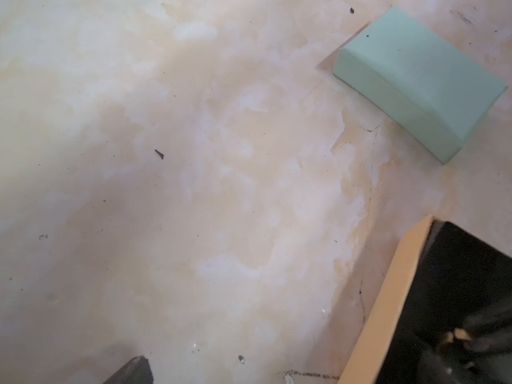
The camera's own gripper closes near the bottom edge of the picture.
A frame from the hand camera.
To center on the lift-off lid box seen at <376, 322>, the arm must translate right.
